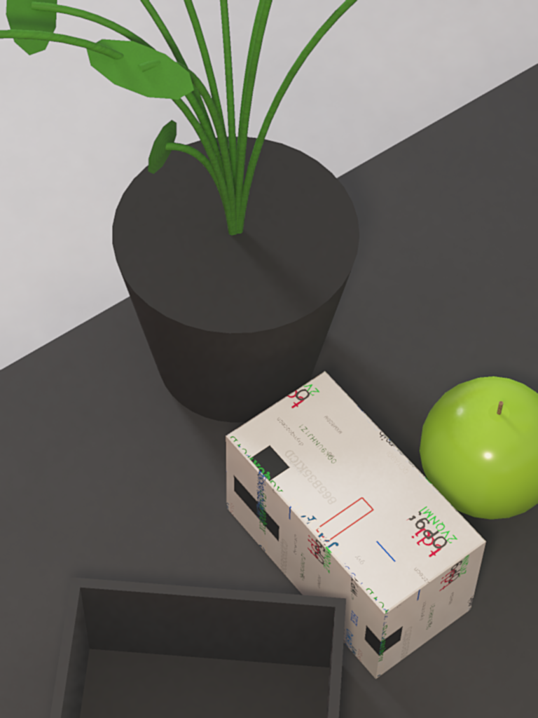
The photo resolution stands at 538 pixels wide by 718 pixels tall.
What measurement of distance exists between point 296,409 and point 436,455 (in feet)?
0.269

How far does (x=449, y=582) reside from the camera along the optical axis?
3.238 ft

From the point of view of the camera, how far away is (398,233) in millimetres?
1188

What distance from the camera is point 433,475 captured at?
1044mm

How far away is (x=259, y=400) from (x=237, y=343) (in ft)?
0.268

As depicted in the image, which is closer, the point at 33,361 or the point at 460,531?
the point at 460,531

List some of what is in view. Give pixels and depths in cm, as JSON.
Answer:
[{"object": "box", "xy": [352, 521], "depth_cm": 98.4}]

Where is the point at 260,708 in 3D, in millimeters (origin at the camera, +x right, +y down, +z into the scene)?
(-5, 184, 1008)

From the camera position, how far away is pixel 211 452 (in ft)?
3.603

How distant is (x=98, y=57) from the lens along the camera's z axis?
88.5 cm

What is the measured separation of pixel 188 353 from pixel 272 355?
0.046 m

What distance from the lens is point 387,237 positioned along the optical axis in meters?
1.186

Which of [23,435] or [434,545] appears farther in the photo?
[23,435]

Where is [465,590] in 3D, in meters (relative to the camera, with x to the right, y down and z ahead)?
(0.104, 0.123, 1.015)

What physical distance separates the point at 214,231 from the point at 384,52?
4.049 feet

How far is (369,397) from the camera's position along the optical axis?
3.676ft

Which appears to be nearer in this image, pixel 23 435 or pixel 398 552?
pixel 398 552

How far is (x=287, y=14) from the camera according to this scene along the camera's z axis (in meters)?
2.255
